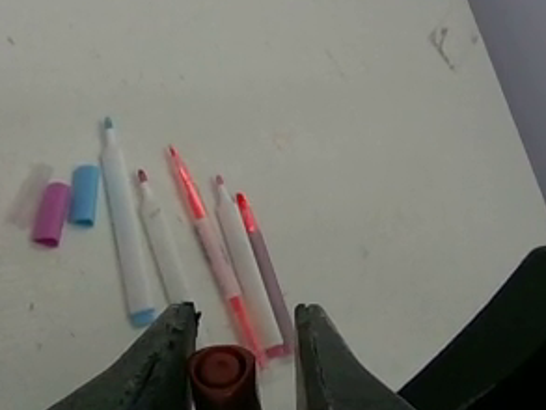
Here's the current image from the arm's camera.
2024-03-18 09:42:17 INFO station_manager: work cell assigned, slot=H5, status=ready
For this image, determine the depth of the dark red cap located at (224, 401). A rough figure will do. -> The camera is 5 inches from the dark red cap located at (224, 401).
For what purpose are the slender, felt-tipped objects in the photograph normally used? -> They are normally used for drawing, colouring or writing.
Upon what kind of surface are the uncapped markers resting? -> A flat, pale surface
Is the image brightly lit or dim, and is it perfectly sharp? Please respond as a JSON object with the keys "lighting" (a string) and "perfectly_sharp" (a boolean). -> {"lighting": "dim", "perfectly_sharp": false}
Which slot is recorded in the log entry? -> The slot recorded in the log entry is H5.
